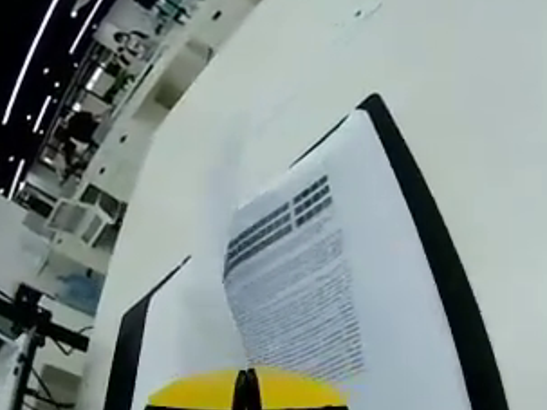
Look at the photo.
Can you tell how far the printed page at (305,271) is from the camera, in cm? 25.9 centimetres
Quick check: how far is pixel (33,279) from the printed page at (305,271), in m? 4.849 metres
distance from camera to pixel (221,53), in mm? 981 millimetres
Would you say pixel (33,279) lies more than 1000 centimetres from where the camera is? No
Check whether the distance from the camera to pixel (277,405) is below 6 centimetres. No
